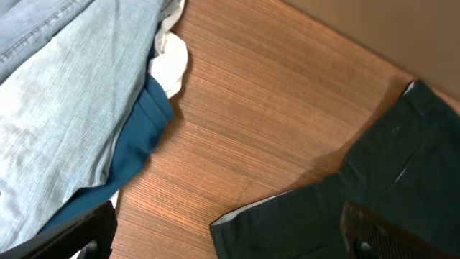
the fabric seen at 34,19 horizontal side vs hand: Left
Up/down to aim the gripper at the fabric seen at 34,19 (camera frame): Up
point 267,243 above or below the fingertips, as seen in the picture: Below
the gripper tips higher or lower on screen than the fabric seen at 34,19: Lower
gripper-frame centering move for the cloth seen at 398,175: 11 inches to the right; 6 inches down
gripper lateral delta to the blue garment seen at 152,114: 4 inches to the left
